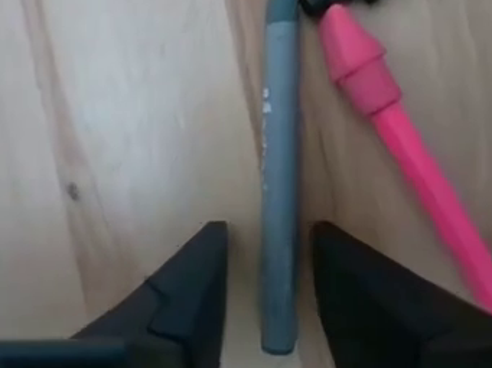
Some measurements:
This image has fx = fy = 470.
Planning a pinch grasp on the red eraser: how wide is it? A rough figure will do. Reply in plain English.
Something like 11 millimetres.
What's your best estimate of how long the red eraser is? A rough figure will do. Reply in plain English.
It's about 21 millimetres long.
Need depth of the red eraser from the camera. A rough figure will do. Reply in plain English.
90 millimetres.
